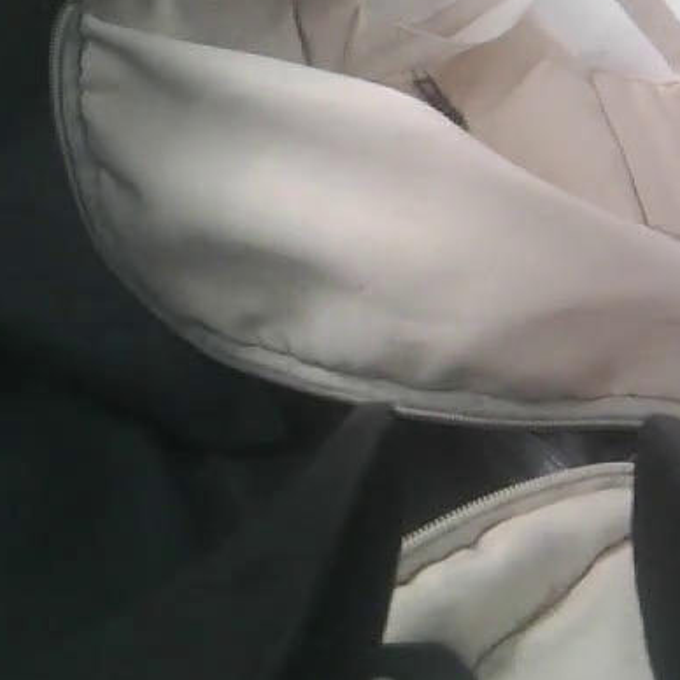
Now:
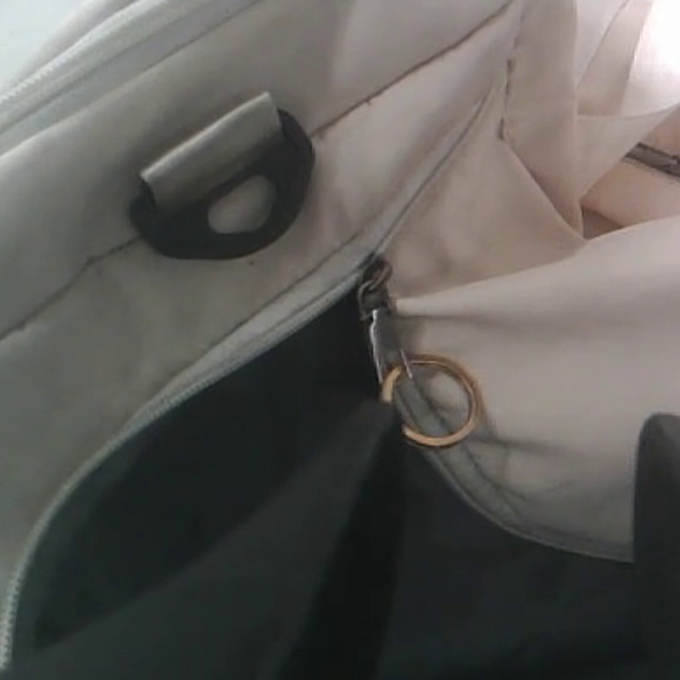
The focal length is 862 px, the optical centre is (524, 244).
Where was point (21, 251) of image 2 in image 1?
out of view
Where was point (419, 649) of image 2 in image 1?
out of view
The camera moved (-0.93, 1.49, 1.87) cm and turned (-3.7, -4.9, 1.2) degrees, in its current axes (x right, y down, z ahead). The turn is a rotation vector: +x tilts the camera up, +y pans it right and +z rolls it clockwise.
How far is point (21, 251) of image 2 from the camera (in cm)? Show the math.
Same point in image 1: out of view, so can't triangulate
Depth ≈ 19.1 cm
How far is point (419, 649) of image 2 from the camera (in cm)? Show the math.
Same point in image 1: out of view, so can't triangulate
Depth ≈ 26.7 cm
